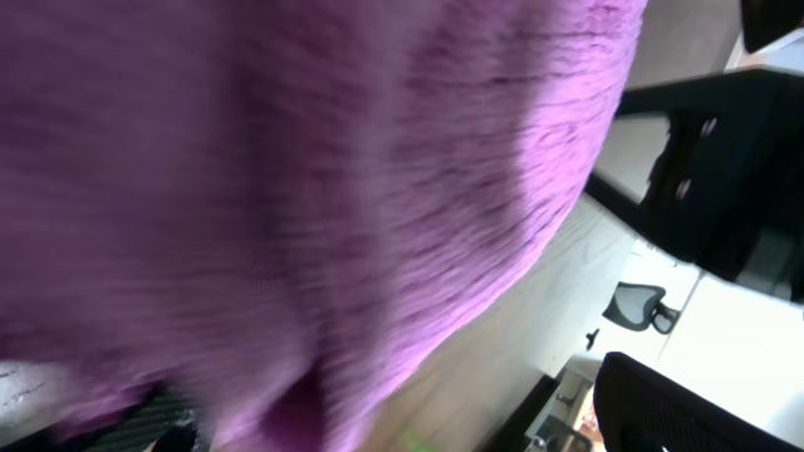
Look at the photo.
Determine the axial distance between the fingertips and the cloth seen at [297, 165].
Answer: 1.6 centimetres
Tell me the sideways offset of the cloth relative to the end effector.
A: left by 2.3 centimetres
B: right by 2.3 centimetres
Answer: A
Looking through the gripper camera, what's the vertical distance between the gripper's aim line and the cloth?
A: down by 4.5 centimetres
B: up by 4.5 centimetres
Answer: B
